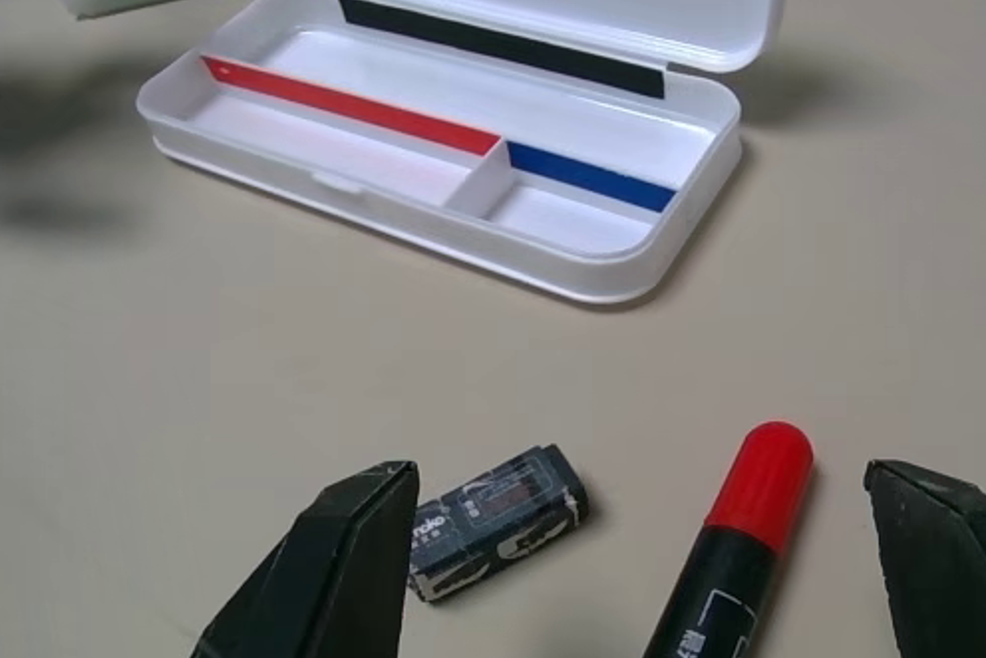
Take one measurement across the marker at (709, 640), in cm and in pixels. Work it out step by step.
True span ~ 1.8 cm
Opposite edges: (658, 622), (744, 653)
Span in pixels = sqrt((744 - 658)**2 + (653 - 622)**2) = 91 px
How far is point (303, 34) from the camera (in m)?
0.297
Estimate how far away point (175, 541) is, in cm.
18.6
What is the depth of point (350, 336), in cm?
21.6
